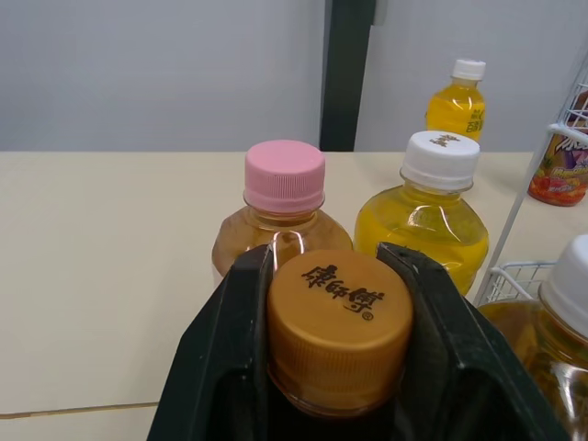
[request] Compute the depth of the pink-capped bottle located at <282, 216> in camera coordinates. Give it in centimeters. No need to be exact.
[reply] Roughly 13cm
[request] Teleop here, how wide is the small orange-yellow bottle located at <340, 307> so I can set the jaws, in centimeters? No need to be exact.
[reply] Roughly 3cm
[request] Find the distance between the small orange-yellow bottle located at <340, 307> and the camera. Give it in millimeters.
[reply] Roughly 71mm
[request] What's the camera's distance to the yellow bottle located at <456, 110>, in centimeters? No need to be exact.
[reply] Roughly 38cm
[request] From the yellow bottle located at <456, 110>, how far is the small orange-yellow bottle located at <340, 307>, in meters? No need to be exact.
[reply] Roughly 0.37m
